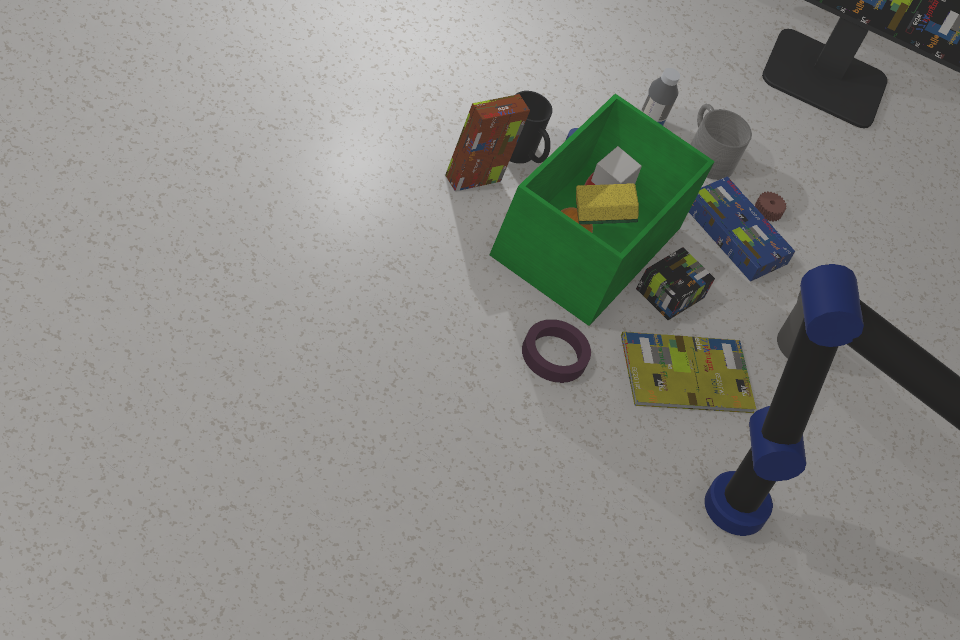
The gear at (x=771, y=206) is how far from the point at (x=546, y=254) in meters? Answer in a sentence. Taking depth into account, the point at (x=546, y=254) and the gear at (x=771, y=206) are 0.50 meters apart.
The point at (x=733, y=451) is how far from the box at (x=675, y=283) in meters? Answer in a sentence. Taking depth into account, the box at (x=675, y=283) and the point at (x=733, y=451) are 0.30 meters apart.
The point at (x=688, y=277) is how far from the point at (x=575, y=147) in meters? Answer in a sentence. Taking depth into account, the point at (x=575, y=147) and the point at (x=688, y=277) are 0.28 meters apart.
